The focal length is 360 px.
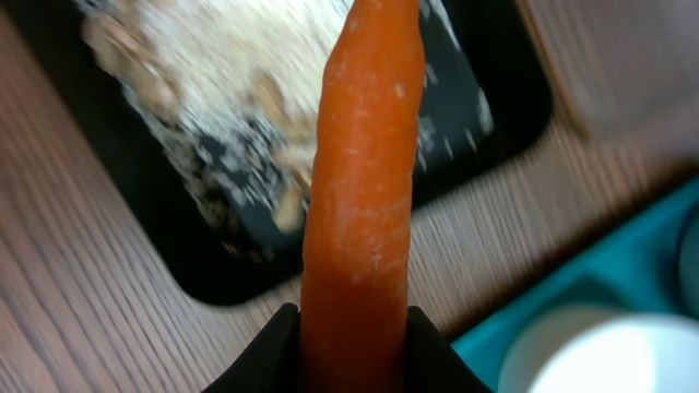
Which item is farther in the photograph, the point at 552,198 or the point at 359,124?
the point at 552,198

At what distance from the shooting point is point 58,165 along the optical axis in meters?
0.19

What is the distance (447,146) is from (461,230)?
1.93 inches

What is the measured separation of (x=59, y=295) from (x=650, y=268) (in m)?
0.34

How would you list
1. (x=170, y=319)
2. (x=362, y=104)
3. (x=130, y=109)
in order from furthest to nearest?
1. (x=170, y=319)
2. (x=130, y=109)
3. (x=362, y=104)

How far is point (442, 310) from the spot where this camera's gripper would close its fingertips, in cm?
13.1

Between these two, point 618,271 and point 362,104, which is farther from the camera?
point 618,271

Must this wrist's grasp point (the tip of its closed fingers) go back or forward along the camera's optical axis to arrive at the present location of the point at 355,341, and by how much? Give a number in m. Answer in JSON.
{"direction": "back", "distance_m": 0.023}

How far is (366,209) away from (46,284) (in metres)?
0.22

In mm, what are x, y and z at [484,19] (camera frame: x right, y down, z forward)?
(64, -85, 168)

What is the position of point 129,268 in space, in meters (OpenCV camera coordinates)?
(-0.124, 0.039, 0.197)

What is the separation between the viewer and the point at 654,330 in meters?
0.16

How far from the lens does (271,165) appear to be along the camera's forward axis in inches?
7.49

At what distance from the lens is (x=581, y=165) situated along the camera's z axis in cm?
20.2

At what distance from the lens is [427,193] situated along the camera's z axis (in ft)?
0.65

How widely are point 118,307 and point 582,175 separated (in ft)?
0.91

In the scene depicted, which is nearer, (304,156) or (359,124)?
(359,124)

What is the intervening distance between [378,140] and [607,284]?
0.21 meters

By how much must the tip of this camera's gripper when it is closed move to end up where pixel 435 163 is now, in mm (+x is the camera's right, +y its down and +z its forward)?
(47, -53, 100)

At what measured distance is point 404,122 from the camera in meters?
0.07

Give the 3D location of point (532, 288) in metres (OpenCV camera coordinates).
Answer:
(0.108, 0.054, 0.210)

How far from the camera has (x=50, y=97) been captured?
0.18m

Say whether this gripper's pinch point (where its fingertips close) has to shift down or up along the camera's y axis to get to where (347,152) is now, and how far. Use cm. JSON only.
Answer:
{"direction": "up", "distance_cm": 4.3}

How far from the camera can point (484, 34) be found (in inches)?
6.79

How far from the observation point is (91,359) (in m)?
0.20

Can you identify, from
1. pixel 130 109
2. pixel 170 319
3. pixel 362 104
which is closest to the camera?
pixel 362 104

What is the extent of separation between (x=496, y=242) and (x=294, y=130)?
0.430ft
